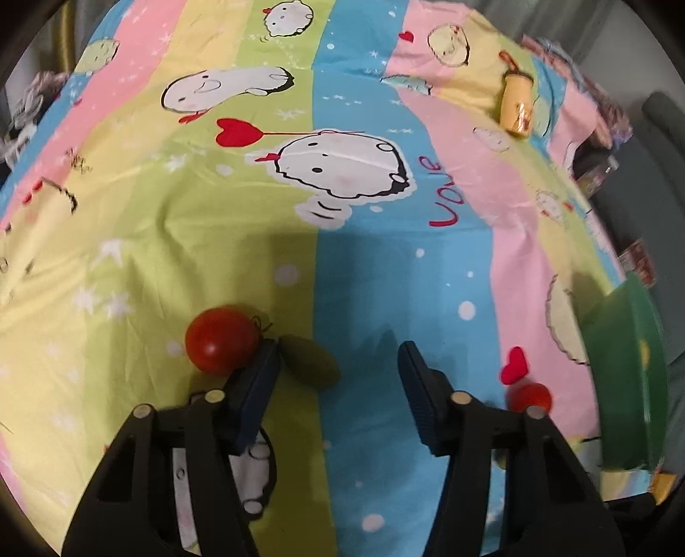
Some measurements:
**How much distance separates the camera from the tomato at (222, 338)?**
0.095 meters.

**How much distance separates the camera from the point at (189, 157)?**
0.136 meters.

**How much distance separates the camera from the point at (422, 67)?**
0.321 meters.

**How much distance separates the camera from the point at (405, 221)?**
0.143 meters.

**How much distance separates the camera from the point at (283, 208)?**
0.128 meters.

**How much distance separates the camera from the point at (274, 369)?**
0.104 meters.

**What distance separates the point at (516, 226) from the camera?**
0.172 meters.

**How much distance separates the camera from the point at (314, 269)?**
0.128 meters.

